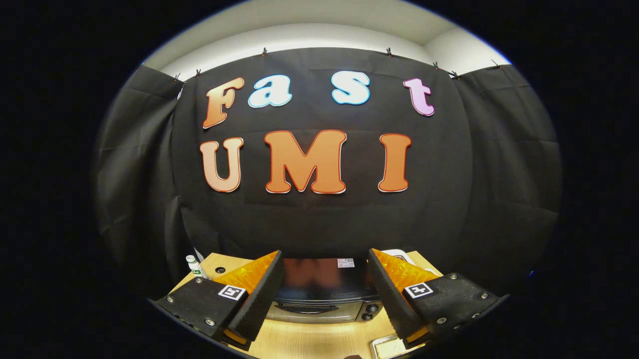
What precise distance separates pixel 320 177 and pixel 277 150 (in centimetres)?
22.4

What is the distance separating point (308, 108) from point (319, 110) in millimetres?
49

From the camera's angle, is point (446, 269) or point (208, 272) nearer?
point (208, 272)

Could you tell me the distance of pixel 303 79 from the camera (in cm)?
61.3

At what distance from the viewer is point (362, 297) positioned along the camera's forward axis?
0.264m

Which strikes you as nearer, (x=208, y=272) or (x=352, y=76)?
(x=208, y=272)

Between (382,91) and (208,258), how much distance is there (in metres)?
1.265

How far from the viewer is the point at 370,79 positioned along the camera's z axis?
607 mm

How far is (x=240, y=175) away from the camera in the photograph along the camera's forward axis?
67.8 cm

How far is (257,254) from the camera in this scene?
0.740 m

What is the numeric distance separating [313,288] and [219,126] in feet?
2.837

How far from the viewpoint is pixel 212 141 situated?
2.167 feet

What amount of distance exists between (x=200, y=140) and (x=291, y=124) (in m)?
0.523

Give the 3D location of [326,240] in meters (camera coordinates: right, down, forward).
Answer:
(0.010, 0.285, 0.709)

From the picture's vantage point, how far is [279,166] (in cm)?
66.0

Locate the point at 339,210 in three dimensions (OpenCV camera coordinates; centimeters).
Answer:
(6.5, 12.1, 69.0)

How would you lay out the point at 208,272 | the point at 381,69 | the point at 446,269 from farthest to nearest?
the point at 446,269, the point at 381,69, the point at 208,272

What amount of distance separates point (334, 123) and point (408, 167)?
393mm

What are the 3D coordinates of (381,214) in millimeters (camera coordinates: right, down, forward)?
(257, 144, 690)

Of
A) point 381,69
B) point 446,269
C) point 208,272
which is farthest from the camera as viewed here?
point 446,269

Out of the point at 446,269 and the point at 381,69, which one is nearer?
the point at 381,69

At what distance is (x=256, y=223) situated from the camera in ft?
2.334

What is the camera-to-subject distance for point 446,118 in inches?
24.49
